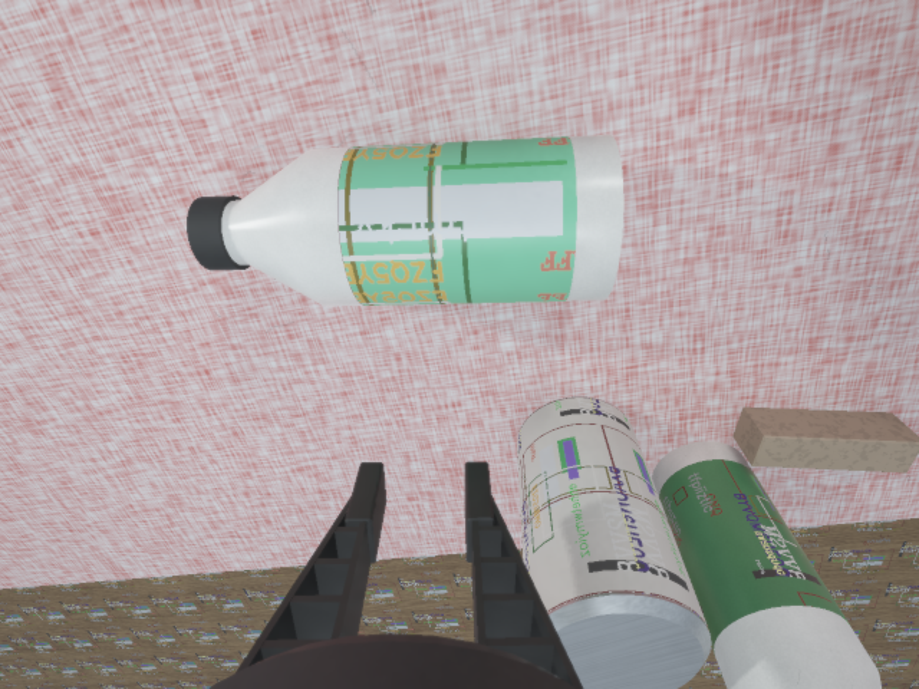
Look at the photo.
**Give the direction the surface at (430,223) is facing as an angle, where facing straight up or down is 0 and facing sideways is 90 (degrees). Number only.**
19

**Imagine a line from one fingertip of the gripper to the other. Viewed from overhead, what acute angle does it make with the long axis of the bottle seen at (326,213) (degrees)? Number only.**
3

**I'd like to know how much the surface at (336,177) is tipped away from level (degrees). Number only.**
52

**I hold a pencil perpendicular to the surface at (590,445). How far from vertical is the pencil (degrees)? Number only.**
90

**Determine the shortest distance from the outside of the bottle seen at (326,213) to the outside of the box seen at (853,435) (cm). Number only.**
12.2

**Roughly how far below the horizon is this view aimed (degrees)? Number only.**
60

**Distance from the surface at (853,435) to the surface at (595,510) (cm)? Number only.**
15.1

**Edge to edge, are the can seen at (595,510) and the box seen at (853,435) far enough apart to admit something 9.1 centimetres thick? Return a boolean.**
false

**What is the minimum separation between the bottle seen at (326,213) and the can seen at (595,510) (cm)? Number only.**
7.2

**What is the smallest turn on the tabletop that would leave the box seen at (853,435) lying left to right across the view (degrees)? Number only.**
0

